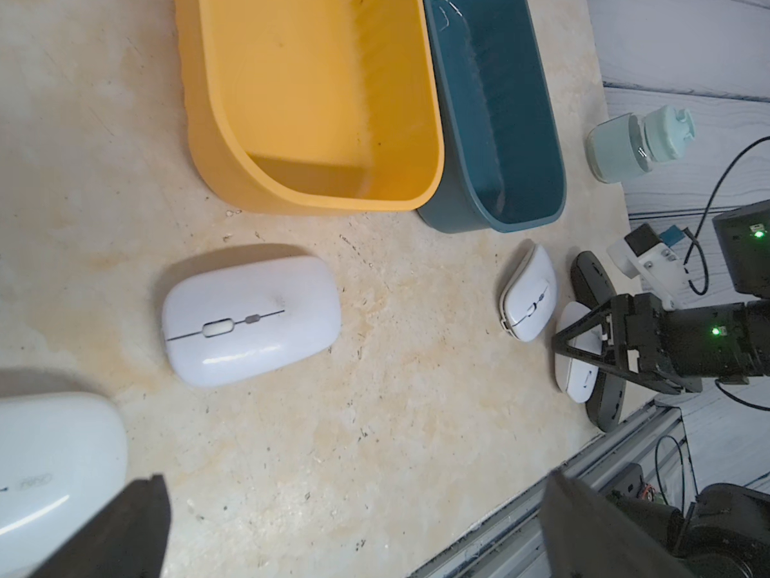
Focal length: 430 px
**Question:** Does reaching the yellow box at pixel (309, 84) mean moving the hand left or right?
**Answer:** The answer is left.

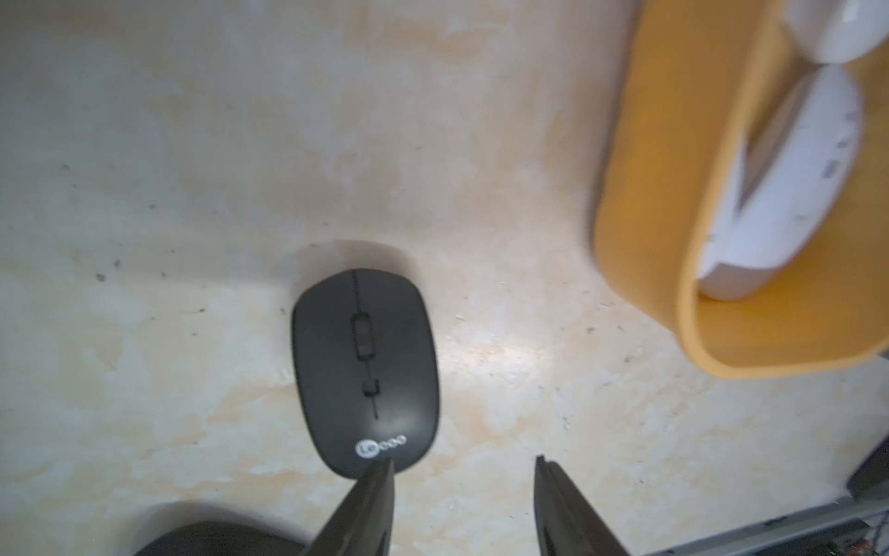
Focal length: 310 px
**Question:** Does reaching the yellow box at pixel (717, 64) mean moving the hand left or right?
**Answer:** The answer is right.

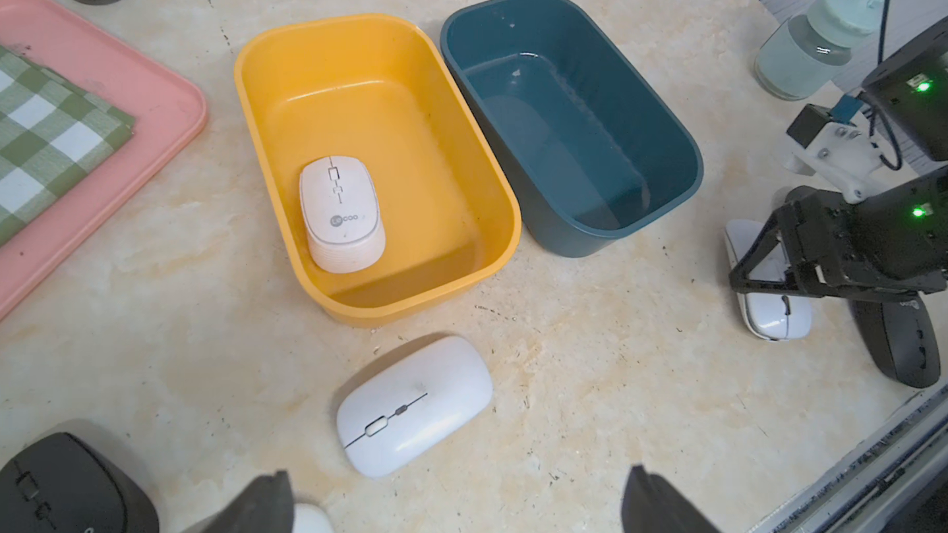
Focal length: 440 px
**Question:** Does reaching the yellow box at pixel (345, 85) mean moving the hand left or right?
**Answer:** The answer is left.

